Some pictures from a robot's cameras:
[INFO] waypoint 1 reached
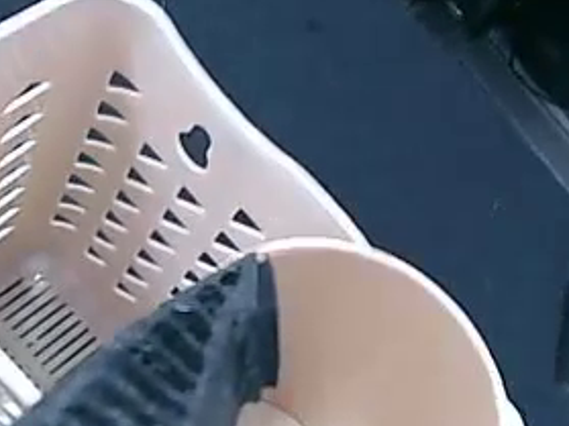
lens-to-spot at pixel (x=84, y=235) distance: 31.2 centimetres
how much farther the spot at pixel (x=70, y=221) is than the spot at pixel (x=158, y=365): 20.2 centimetres
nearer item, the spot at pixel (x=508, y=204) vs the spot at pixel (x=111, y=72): the spot at pixel (x=111, y=72)
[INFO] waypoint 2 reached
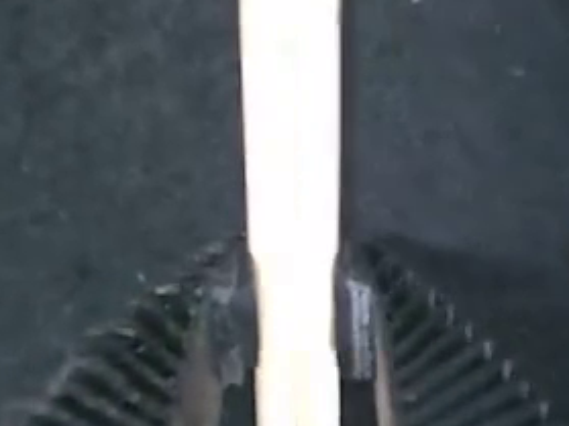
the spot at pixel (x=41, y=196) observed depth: 11.5 centimetres
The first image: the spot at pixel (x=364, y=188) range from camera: 39.3 centimetres
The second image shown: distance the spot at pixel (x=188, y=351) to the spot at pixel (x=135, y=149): 2.5 centimetres
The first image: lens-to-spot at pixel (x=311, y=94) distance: 40.2 centimetres
